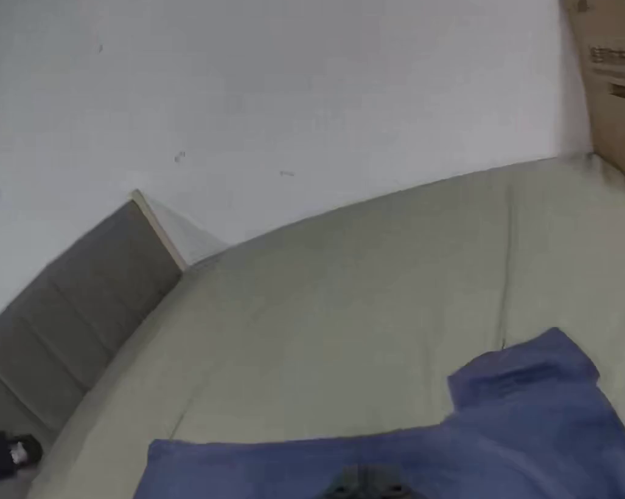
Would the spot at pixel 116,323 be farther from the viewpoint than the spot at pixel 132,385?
Yes.
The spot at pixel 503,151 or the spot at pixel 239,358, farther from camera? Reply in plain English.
The spot at pixel 503,151 is farther.
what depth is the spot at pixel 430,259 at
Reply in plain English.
The spot at pixel 430,259 sits about 60.9 cm away.
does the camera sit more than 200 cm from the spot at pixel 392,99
No.
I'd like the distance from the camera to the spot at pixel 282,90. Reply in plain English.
It's 97.9 cm away.
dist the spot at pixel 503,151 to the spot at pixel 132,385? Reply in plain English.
116.4 cm or so.
